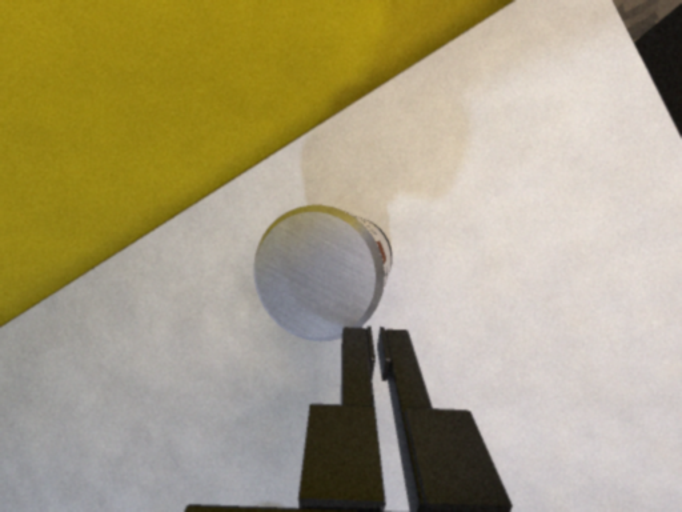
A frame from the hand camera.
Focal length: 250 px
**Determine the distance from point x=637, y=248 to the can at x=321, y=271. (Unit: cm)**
They're about 23.6 cm apart.

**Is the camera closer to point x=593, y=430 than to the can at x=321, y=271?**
No

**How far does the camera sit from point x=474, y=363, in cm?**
Somewhere near 21.9 cm.

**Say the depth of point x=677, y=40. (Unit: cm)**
Estimated at 38.9 cm.

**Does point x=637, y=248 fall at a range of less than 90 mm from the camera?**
No

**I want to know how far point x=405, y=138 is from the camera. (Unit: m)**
Depth: 0.217 m.

